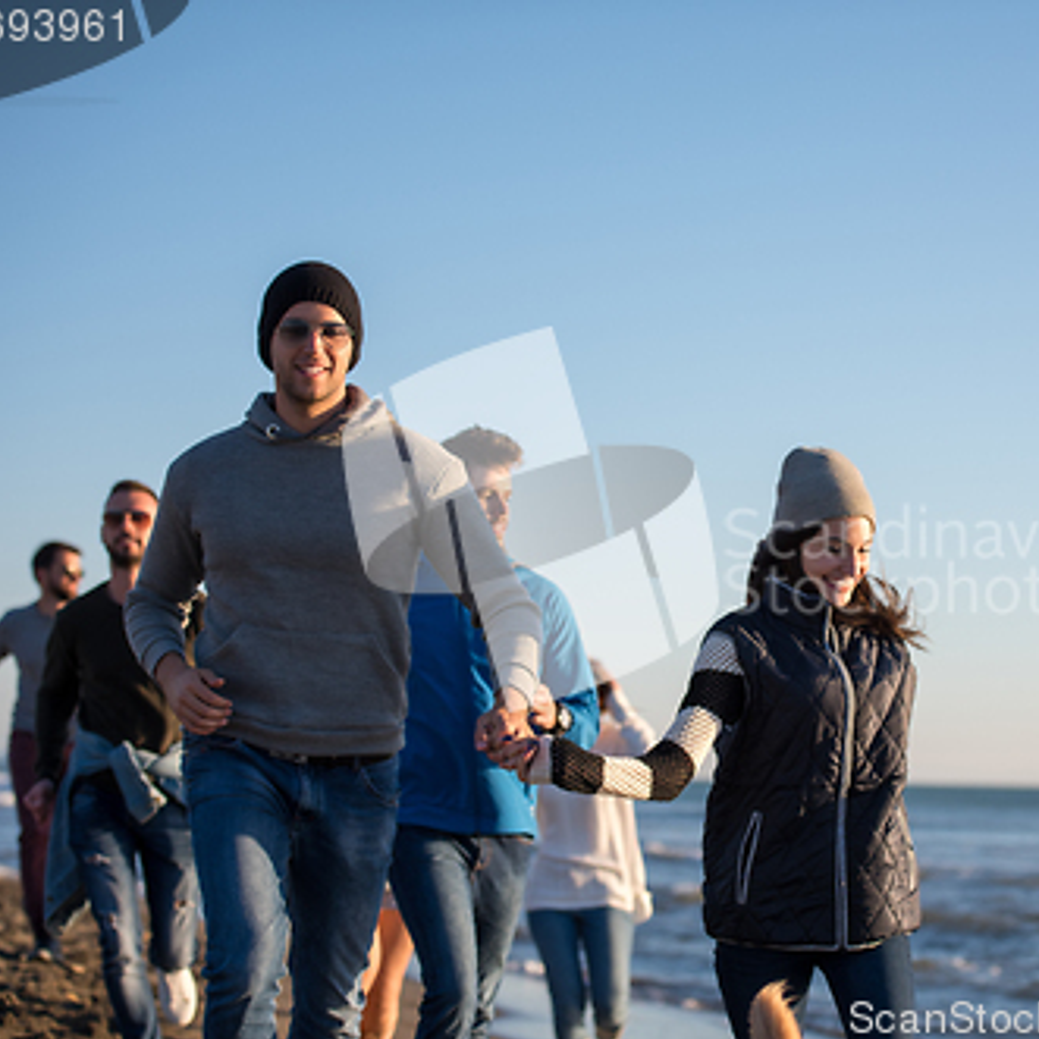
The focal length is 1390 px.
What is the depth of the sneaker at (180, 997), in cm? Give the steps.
Opposite edges: (174, 970), (183, 1028)
True span across the line of sight ≈ 22.7 cm
Apparent span = √((183 − 174)² + (1028 − 970)²) = 59 px
Distance from the camera = focal length × true span / apparent span = 1390 × 22.7 / 59 = 534.8 cm
